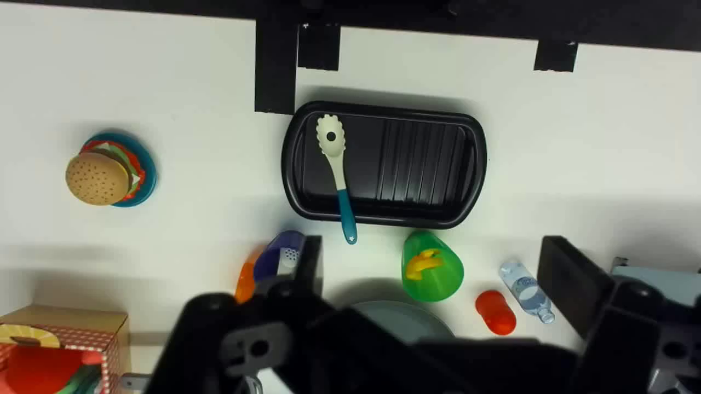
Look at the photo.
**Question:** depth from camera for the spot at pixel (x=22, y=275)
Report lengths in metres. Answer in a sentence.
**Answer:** From the viewpoint of this photo, the spot at pixel (x=22, y=275) is 0.575 m away.

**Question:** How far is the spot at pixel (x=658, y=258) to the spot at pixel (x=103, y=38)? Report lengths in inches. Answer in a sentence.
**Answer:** The real-world distance between the spot at pixel (x=658, y=258) and the spot at pixel (x=103, y=38) is approximately 31.5 in.

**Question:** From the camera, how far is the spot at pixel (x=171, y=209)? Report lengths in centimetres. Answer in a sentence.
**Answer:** The camera is separated from the spot at pixel (x=171, y=209) by 54.6 cm.

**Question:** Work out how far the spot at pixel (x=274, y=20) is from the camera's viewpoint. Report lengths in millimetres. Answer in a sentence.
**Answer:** The spot at pixel (x=274, y=20) has a depth from the camera of 471 mm.

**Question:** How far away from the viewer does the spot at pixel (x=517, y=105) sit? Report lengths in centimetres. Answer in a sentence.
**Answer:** The spot at pixel (x=517, y=105) has a depth from the camera of 51.1 cm.

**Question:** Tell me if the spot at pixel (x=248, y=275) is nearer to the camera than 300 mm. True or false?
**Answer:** false

